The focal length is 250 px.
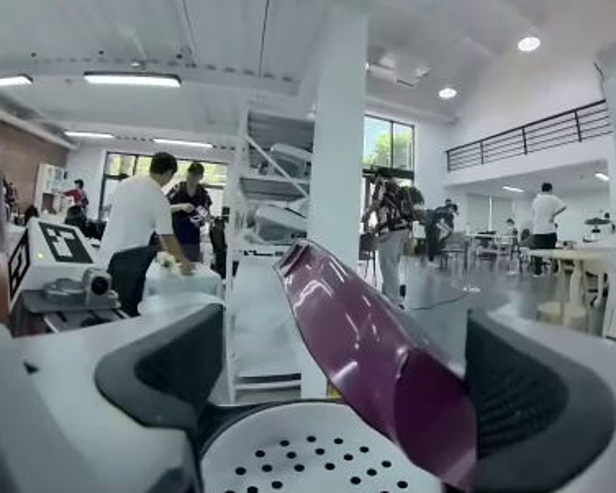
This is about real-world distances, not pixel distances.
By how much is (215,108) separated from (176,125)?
129.1 centimetres

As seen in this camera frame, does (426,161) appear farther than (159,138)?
Yes

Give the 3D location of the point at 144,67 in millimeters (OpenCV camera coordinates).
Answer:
(-1757, -1704, 1923)

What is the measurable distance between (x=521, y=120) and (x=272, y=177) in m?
6.994

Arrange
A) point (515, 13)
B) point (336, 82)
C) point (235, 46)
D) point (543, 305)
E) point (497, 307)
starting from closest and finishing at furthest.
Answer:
point (336, 82)
point (543, 305)
point (235, 46)
point (497, 307)
point (515, 13)

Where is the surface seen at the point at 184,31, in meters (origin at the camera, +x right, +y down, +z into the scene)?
(-1.291, -1.967, 1.735)

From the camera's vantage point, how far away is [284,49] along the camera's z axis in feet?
6.643

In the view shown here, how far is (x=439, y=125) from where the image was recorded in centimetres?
688.4

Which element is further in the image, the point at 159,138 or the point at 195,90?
the point at 159,138

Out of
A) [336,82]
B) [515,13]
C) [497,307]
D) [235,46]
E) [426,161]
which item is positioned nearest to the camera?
[336,82]

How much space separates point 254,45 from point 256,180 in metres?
1.626

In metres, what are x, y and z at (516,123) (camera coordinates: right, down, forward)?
(5.496, -3.020, 4.583)

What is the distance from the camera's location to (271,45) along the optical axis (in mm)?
1957

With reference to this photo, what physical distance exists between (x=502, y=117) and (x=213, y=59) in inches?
282.96

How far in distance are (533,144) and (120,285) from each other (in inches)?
307.28

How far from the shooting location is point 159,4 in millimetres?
1340

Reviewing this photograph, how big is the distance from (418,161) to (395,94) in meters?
2.285

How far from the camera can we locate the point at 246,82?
2.583m

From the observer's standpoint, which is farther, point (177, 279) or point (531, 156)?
point (531, 156)

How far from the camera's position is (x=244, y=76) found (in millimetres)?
2549

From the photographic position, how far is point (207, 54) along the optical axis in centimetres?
213.1

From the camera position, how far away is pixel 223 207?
248.53 inches

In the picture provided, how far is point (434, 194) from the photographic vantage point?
7135 mm
